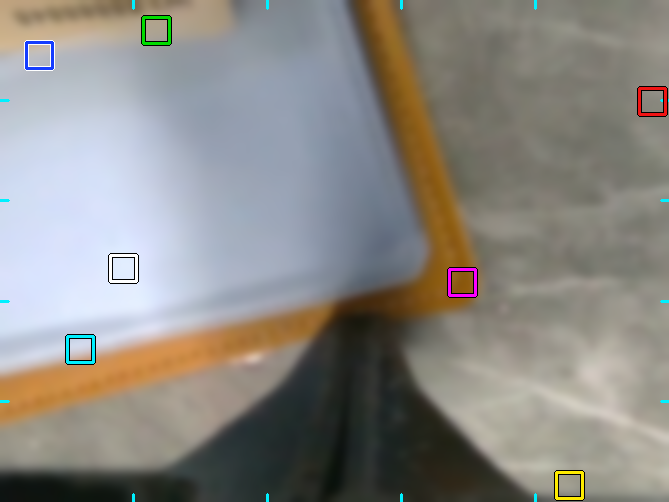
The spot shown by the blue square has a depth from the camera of 122 mm.
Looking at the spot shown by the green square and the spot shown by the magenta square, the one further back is the spot shown by the magenta square.
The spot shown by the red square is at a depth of 123 mm.
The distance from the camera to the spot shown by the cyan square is 147 mm.
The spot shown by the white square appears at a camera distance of 138 mm.
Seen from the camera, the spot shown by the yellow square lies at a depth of 164 mm.
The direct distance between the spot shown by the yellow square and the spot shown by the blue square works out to 123 mm.
